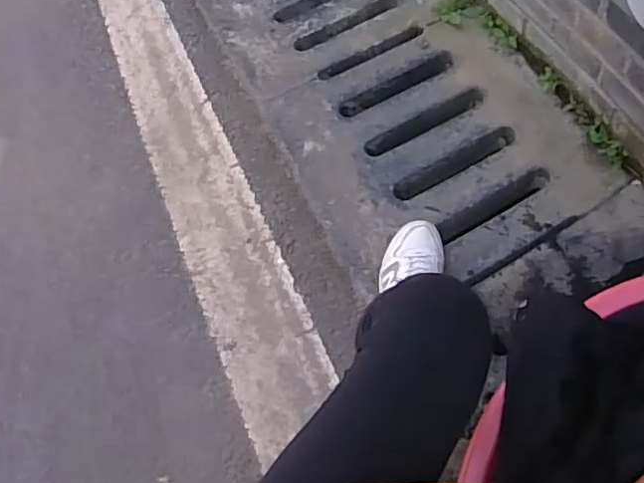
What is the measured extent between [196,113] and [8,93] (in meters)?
0.517

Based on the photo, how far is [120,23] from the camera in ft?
4.248

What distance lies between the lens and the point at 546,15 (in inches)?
36.82

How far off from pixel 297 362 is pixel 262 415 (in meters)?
0.093

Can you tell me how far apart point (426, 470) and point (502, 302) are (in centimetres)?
43.6

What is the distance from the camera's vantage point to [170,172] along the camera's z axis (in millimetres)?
1085

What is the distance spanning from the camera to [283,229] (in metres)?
0.994

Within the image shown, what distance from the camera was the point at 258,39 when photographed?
1183mm

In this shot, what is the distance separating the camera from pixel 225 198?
1.031 metres

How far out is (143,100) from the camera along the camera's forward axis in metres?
1.171

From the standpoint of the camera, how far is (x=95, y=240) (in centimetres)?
103.2

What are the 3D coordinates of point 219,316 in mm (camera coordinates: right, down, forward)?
(-155, 118, 941)

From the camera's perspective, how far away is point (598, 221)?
2.951 ft

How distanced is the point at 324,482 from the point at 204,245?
1.951ft

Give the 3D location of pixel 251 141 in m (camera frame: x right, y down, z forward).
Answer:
(-0.126, -0.179, 1.082)

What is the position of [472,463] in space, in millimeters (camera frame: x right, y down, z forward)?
(178, 259, 663)
